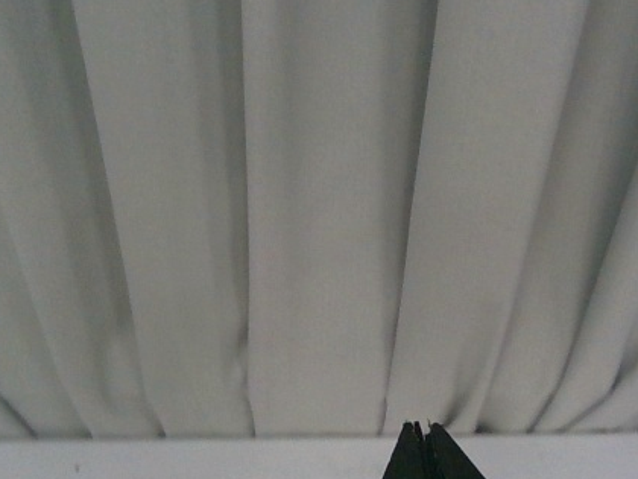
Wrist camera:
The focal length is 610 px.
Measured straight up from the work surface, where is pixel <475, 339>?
11.8cm
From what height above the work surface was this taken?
34.2cm
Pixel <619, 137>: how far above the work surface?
24.6cm
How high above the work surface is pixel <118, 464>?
0.0cm
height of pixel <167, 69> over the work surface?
28.8cm
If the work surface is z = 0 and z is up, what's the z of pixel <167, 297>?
15.2cm
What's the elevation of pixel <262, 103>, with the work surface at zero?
27.2cm
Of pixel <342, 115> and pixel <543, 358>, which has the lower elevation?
Pixel <543, 358>
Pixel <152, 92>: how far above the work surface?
27.8cm
